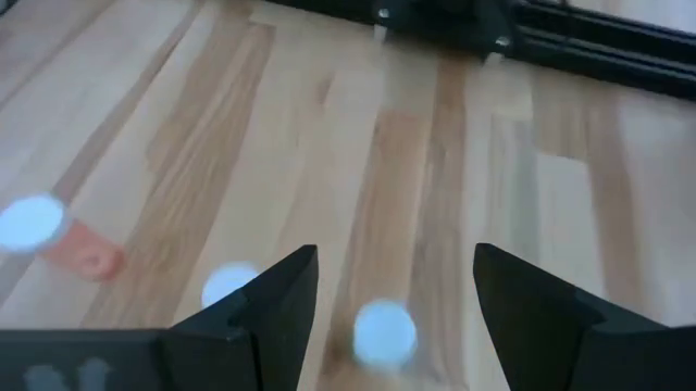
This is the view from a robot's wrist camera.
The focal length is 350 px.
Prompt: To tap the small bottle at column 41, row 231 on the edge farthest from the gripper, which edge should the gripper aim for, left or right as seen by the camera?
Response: left

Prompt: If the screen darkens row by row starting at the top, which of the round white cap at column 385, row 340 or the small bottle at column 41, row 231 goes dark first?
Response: the small bottle

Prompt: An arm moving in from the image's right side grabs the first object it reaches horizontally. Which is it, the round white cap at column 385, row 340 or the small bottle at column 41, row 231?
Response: the round white cap

